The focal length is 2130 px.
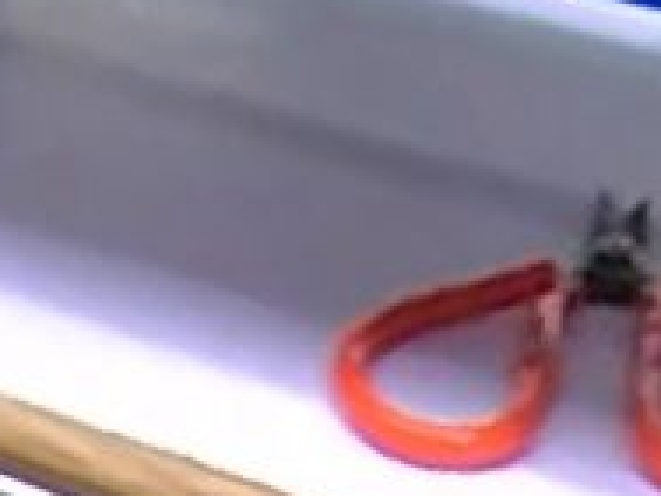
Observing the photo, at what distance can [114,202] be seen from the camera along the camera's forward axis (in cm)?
58.0

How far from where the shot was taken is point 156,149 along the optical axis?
570 millimetres

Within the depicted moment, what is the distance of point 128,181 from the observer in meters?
0.575

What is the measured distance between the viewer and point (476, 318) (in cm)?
41.7

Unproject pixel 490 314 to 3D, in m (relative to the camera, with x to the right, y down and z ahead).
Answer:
(0.031, 0.013, 0.417)

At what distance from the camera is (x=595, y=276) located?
0.437 meters

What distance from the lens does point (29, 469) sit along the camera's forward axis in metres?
0.379

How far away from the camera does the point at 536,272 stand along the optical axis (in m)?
0.426

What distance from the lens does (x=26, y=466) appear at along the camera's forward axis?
37.9 centimetres

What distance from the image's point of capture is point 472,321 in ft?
1.365
